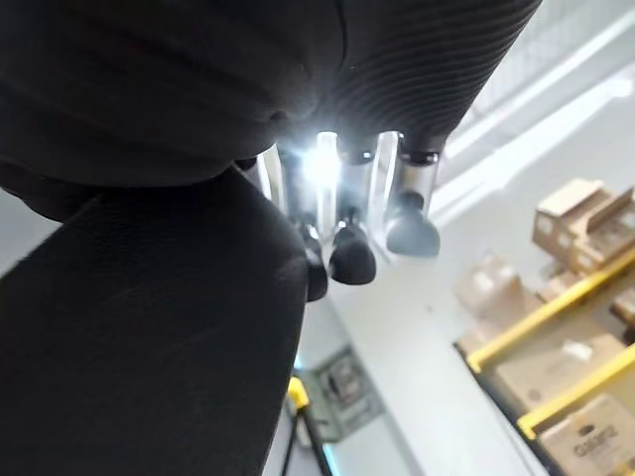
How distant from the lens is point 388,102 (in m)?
0.069

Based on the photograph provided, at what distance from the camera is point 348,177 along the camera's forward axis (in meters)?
0.109

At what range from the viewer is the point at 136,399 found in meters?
0.047

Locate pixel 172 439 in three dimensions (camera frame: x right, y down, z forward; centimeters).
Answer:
(-2.8, 3.8, 6.1)

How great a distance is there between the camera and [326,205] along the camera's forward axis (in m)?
0.118

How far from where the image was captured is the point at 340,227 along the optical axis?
12.2cm

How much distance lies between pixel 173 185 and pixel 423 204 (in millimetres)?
95

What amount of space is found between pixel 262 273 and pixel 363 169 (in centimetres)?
6.0

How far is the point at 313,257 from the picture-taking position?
10.7cm

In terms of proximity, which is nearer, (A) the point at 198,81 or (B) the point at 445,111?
(A) the point at 198,81

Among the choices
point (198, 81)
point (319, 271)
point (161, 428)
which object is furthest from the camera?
point (319, 271)

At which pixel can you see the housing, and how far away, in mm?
(150,327), 49 mm

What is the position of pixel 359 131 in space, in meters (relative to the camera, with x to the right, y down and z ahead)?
(0.013, -0.032, 0.080)

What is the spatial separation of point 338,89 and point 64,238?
0.060 metres

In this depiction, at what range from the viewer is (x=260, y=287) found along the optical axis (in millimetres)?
64

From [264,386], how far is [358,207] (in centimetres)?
7.9

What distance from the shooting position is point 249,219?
2.67 inches

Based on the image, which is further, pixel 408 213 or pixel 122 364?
pixel 408 213
